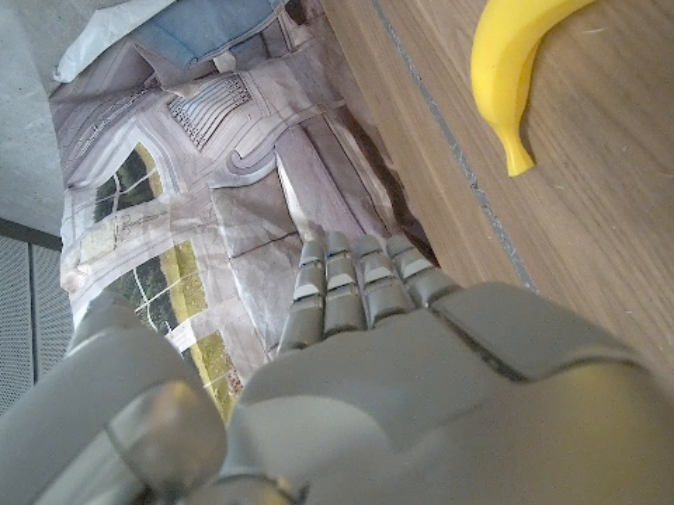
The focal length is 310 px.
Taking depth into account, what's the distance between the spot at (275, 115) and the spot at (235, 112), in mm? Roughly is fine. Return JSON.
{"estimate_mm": 100}
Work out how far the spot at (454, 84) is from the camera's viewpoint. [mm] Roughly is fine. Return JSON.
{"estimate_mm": 319}
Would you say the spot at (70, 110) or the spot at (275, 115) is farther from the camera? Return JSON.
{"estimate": "spot at (70, 110)"}
